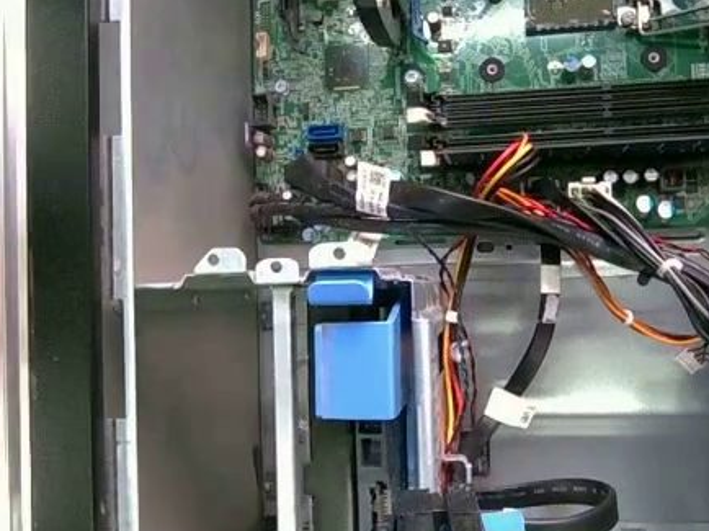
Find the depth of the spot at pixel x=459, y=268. Approximately 10.2 inches.
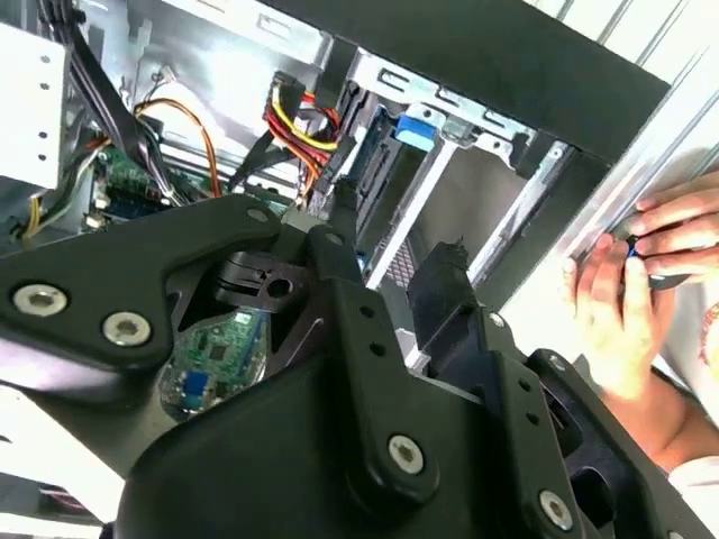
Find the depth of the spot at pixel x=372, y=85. Approximately 6.6 inches.
